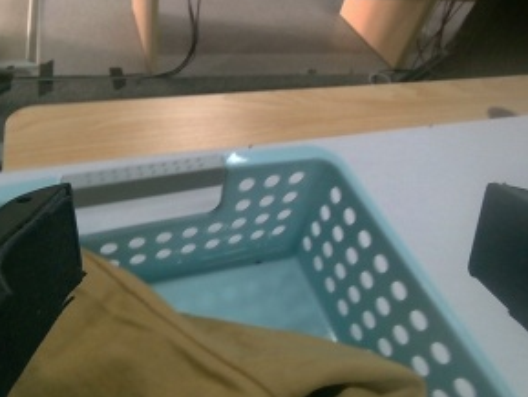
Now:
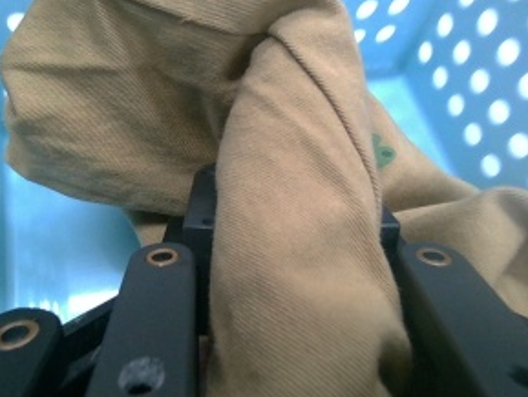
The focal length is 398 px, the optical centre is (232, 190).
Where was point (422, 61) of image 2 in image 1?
[306, 249]
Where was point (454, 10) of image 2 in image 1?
[319, 220]
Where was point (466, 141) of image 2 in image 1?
[340, 311]
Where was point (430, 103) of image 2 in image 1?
[315, 280]
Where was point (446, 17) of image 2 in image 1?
[315, 224]
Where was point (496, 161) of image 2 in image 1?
[358, 329]
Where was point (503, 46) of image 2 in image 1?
[348, 251]
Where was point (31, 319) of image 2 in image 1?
on the gripper
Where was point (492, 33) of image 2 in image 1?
[341, 241]
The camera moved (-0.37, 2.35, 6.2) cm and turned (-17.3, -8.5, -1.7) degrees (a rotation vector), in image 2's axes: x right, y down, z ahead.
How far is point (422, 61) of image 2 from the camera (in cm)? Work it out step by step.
Same point in image 1: (306, 249)
Lens distortion: small
Corrected for the turn = (306, 249) rotated by (17.3, 8.5, 1.7) degrees = (370, 131)
Disparity in y = 131 - 61 = 70 px
Pixels from centre = 131 - 190 = -59 px
Depth = (focal length × move down - pixels from centre × move ahead) / disparity = (398 × 2.35 - (-59) × 6.2) / 70 = (935.3 - (-365.8)) / 70 = 1301.1 / 70 = 18.6 cm
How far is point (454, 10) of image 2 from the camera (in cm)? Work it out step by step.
Same point in image 1: (319, 220)
Lens distortion: small
Corrected for the turn = (319, 220) rotated by (17.3, 8.5, 1.7) degrees = (388, 100)
Disparity in y = 100 - 10 = 90 px
Pixels from centre = 100 - 190 = -90 px
Depth = (focal length × move down - pixels from centre × move ahead) / disparity = (398 × 2.35 - (-90) × 6.2) / 90 = (935.3 - (-558)) / 90 = 1493.3 / 90 = 16.6 cm
